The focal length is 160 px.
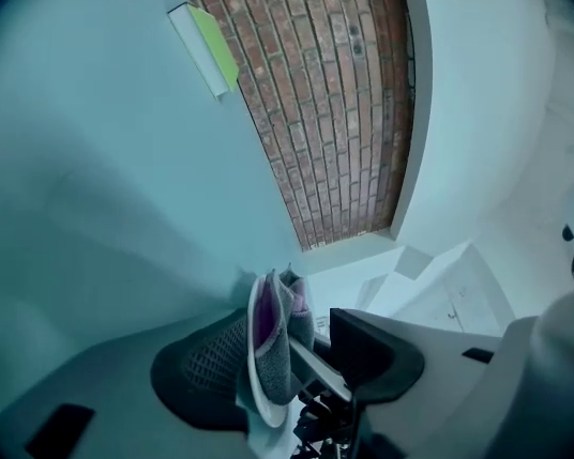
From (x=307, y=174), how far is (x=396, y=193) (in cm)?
59.9

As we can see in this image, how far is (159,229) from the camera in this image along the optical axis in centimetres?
9.1

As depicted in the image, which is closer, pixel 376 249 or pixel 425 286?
pixel 376 249

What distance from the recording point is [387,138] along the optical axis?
62.3 centimetres

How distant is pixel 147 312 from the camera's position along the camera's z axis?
0.067m

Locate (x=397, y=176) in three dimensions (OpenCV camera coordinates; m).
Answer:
(0.625, -0.304, 0.781)

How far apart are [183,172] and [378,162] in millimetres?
860

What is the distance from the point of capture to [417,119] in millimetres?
495

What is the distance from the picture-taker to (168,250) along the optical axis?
9.6 cm

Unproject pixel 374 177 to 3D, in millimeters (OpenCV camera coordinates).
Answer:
(467, -283, 780)

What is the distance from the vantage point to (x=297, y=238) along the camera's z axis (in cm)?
100.6

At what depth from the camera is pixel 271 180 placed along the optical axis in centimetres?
61.1

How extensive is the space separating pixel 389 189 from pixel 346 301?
2.161m

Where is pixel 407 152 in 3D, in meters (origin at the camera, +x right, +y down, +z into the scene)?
(0.624, -0.402, 0.675)

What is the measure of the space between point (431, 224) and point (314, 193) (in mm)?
911

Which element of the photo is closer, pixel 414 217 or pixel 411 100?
pixel 411 100

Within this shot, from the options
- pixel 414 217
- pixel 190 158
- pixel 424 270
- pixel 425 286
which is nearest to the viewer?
pixel 190 158

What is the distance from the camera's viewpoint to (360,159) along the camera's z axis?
701 mm

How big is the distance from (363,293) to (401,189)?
6.343 feet

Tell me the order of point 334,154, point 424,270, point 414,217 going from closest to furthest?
point 334,154 < point 414,217 < point 424,270

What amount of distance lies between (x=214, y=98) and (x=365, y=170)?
751mm

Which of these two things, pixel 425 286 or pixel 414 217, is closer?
pixel 414 217

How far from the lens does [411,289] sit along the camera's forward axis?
6.918 feet
